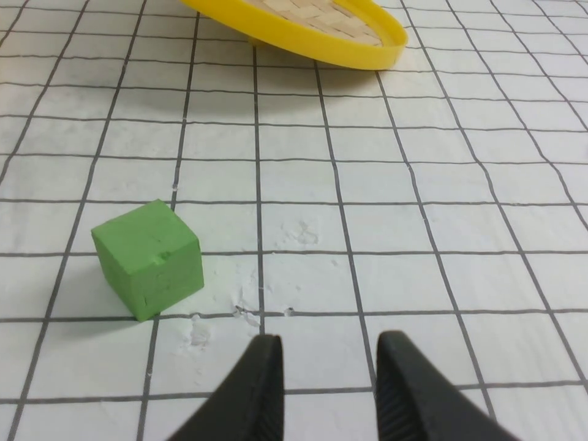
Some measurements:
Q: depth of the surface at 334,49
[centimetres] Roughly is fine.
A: 36 cm
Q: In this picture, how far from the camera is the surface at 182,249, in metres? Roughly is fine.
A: 0.24 m
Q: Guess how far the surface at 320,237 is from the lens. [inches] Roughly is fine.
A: 12 in
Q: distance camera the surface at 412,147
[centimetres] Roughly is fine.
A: 36 cm
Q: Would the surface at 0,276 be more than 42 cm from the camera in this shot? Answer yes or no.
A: No
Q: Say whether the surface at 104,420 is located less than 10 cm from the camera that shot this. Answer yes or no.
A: No
